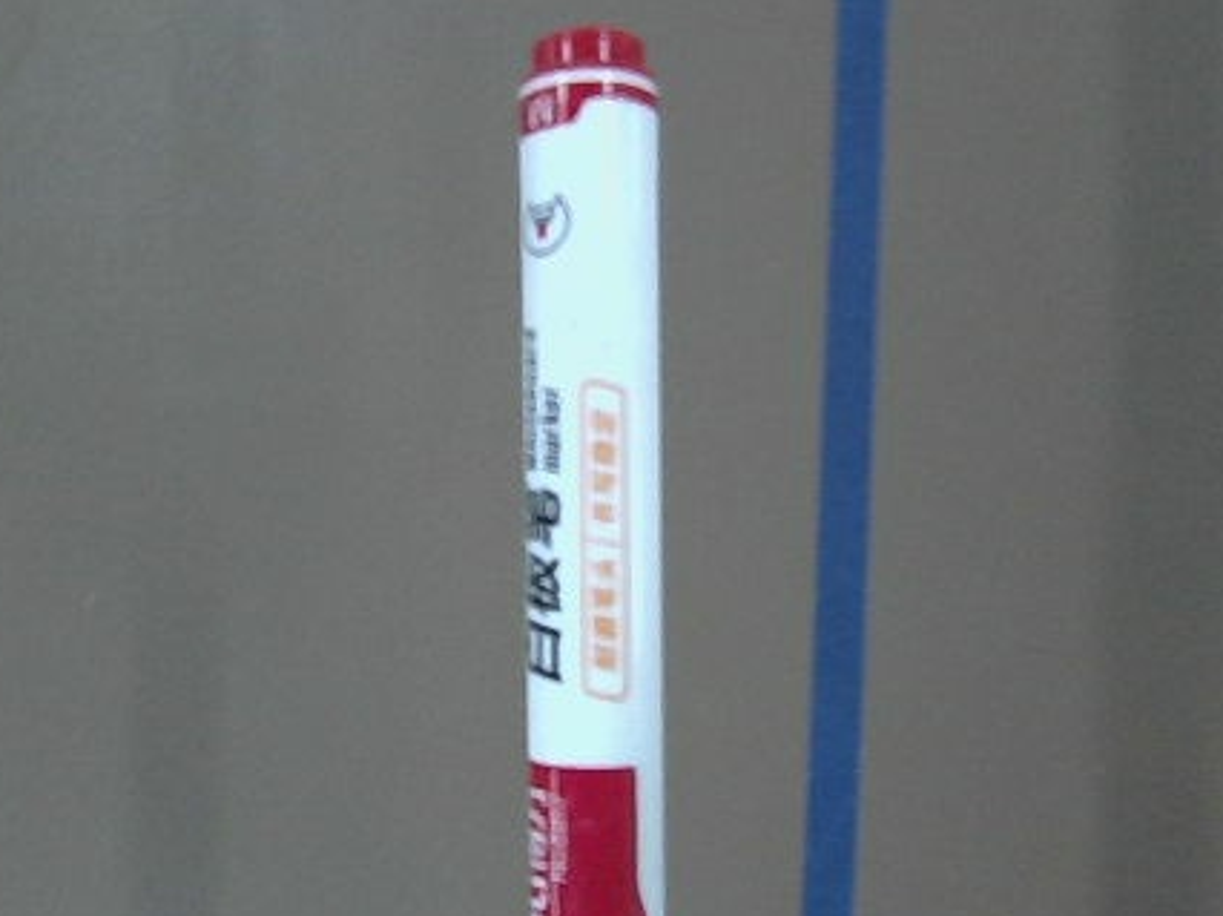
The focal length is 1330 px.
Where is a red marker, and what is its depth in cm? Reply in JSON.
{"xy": [587, 96], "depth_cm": 12.8}
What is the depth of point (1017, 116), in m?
0.268
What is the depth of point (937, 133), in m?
0.271
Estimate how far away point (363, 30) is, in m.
0.303
